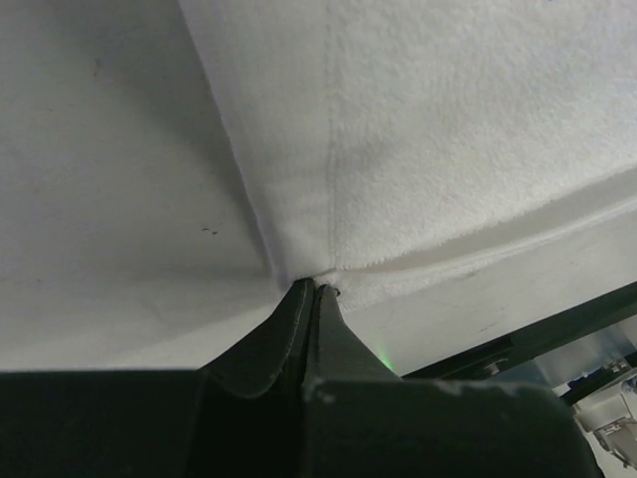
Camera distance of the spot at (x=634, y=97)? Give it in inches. ~5.4 inches
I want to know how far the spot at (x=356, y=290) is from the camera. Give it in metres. ~0.170 metres
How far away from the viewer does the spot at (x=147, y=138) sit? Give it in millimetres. ~87 millimetres
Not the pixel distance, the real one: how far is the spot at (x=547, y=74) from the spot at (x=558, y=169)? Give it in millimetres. ~49 millimetres
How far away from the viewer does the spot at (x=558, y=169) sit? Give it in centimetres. ~15.6 centimetres
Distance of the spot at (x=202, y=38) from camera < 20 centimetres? yes
